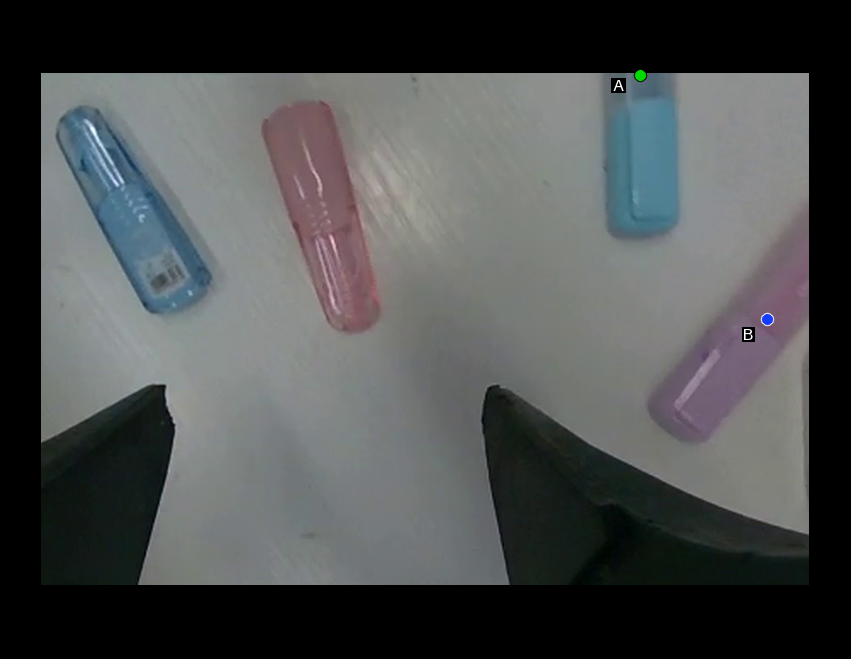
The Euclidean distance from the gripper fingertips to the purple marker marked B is 6.8 inches.
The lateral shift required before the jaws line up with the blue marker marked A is 4.2 inches right.
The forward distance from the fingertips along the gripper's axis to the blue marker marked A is 5.2 inches.
